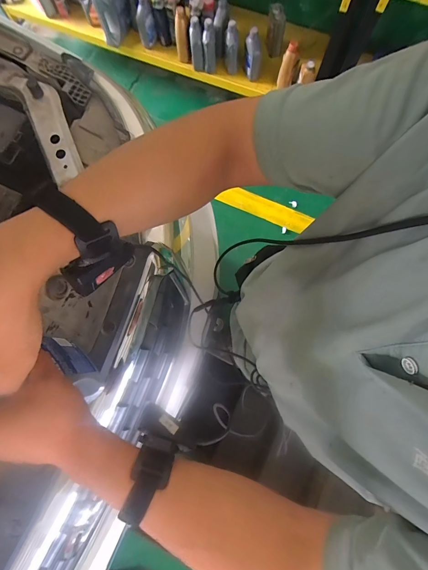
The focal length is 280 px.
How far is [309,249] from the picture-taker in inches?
13.30

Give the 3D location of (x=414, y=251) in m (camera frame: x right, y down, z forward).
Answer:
(0.138, -0.023, 0.194)

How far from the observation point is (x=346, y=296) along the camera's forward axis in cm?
26.7

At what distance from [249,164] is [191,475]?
30.8 cm

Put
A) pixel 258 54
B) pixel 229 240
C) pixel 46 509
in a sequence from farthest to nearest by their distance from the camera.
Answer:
pixel 258 54
pixel 229 240
pixel 46 509

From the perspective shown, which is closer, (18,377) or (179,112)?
(18,377)

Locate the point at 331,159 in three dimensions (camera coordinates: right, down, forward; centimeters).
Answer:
(9.5, -10.2, 23.0)

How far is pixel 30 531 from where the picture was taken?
16.39 inches

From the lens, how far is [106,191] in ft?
0.766

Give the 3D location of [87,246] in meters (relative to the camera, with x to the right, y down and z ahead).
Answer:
(-0.106, -0.032, 0.236)

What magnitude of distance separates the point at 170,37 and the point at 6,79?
1.281 m

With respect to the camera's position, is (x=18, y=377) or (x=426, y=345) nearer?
(x=426, y=345)

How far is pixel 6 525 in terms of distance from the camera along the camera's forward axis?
1.342 feet

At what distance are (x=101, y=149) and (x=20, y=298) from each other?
48.0 cm

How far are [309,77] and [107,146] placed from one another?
122.3 cm

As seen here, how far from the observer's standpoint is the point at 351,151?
0.217 m

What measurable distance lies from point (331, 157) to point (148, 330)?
16.32 inches

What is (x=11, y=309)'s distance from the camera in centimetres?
21.2

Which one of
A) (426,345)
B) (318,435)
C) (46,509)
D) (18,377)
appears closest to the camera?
(426,345)

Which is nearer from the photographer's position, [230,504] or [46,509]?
[230,504]

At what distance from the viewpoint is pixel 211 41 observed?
142.0 cm

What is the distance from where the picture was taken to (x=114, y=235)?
0.817ft

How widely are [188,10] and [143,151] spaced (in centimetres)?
170.7
